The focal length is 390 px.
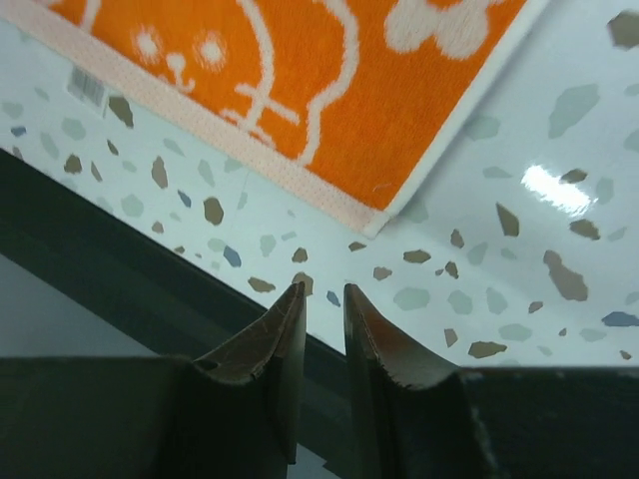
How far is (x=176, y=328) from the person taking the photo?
30.6 centimetres

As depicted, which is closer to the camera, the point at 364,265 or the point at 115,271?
the point at 364,265

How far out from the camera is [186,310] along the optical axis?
292 mm

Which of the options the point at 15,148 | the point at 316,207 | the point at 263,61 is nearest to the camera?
the point at 263,61

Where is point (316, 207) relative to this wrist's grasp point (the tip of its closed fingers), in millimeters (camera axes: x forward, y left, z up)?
(51, 4, 37)

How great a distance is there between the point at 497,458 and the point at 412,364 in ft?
0.148

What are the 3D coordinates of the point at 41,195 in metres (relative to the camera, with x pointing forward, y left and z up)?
(0.288, 0.212, 0.038)

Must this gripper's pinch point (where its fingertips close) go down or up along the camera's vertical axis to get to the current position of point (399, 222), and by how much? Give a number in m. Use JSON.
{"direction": "up", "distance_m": 0.030}

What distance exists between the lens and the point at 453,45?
0.481 ft

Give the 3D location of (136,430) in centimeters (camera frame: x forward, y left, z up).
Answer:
(3.0, 1.5, -1.4)

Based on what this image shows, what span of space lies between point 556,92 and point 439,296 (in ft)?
0.362

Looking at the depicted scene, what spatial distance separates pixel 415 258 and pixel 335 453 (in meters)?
0.191

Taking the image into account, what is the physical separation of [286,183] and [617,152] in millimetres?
142

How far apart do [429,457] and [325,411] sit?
0.895 feet

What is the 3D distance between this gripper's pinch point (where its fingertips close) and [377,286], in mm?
79

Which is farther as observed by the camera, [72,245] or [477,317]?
[72,245]

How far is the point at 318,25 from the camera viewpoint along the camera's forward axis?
159mm

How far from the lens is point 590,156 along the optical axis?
6.09 inches

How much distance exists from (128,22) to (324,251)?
0.151m

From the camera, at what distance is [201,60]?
7.25 inches

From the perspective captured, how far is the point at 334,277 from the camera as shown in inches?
9.08

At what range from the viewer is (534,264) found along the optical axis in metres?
0.184

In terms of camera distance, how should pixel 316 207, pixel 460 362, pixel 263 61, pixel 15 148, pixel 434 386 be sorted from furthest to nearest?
1. pixel 15 148
2. pixel 460 362
3. pixel 316 207
4. pixel 263 61
5. pixel 434 386

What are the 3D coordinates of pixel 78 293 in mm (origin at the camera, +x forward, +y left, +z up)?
(333, 213, -41)

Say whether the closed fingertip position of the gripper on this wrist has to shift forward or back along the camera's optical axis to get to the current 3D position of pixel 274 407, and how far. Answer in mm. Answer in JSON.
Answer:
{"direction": "back", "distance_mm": 91}

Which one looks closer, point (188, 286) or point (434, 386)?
point (434, 386)

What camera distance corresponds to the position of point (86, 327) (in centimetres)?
36.0
